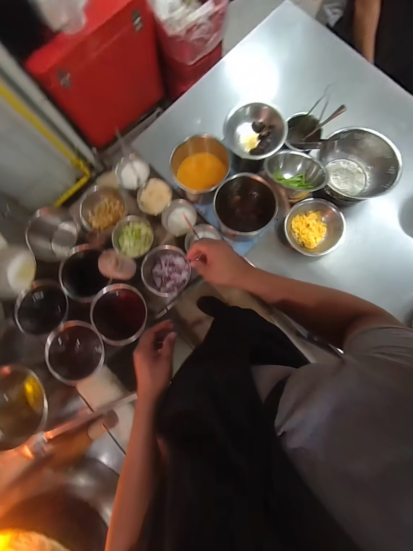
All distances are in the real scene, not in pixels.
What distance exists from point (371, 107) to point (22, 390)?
159.3cm

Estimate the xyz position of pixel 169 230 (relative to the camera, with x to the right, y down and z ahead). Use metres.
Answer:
(-0.131, -0.157, 0.730)

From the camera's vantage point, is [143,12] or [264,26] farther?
[143,12]

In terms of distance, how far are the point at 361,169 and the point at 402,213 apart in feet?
0.63

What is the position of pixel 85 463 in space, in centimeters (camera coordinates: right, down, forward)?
(-42.9, 66.3, 73.3)

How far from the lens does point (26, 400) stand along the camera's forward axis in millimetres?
723

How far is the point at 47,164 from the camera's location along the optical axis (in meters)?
1.35

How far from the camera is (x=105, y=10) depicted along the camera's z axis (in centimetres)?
96.6

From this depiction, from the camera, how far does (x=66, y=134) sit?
1.26 m

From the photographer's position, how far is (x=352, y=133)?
2.008 feet

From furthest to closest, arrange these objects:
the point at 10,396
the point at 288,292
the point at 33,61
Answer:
the point at 33,61 → the point at 10,396 → the point at 288,292

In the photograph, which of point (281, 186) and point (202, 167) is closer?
point (281, 186)

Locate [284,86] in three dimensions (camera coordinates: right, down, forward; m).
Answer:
(0.317, -0.768, 0.843)

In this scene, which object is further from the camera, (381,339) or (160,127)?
(160,127)

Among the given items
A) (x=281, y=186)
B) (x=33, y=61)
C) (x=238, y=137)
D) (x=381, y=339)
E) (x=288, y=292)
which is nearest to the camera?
(x=381, y=339)

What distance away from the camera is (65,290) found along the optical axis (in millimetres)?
656

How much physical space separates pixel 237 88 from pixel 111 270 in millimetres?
876

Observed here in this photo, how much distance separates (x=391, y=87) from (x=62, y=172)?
5.920ft

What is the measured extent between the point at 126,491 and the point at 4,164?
159.2 cm

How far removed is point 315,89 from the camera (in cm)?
82.4

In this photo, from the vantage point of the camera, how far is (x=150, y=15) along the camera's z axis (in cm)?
106.2

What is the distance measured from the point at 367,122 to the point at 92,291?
1.20 metres

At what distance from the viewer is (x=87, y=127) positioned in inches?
53.64
